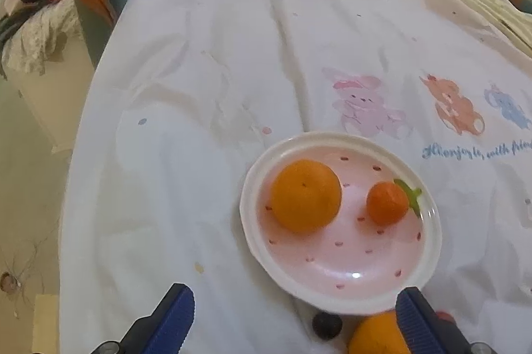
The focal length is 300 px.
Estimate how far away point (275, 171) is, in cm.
29.0
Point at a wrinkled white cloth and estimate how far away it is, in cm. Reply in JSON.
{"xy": [221, 60], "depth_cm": 37.5}
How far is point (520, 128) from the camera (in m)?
0.400
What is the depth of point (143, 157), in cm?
26.4
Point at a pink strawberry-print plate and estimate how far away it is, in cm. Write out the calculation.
Pixel: (354, 265)
Endpoints: (249, 169), (430, 276)
Size in the image = sqrt((430 - 249)^2 + (276 - 169)^2) = 210 px
Physical size: about 19.7 cm
Depth = focal length * physical size / size in the image = 300 * 19.7 / 210 = 28.1 cm
